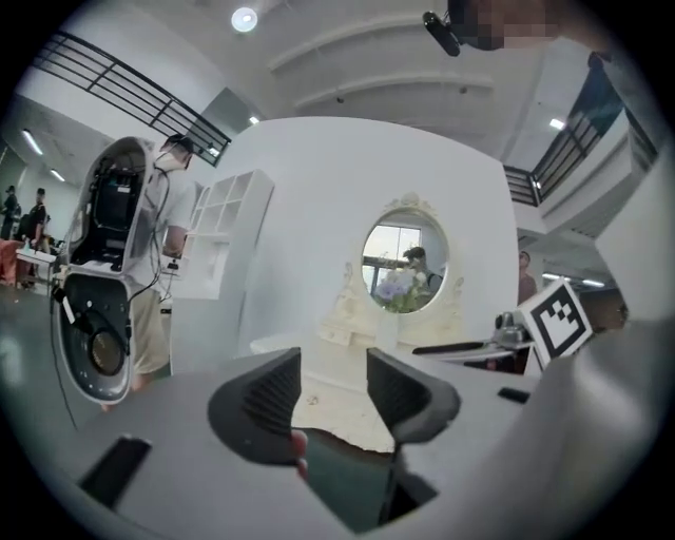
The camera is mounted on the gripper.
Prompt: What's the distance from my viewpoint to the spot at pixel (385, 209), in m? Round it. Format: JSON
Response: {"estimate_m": 0.86}

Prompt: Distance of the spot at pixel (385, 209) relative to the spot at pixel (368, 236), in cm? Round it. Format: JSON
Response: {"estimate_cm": 19}

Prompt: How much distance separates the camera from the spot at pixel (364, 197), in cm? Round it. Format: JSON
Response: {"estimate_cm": 97}

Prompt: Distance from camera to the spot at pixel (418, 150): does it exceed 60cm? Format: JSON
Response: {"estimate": true}

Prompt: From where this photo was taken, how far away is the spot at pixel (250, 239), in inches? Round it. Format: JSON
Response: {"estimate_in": 51}

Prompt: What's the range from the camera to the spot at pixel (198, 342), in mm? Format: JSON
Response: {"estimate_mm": 921}

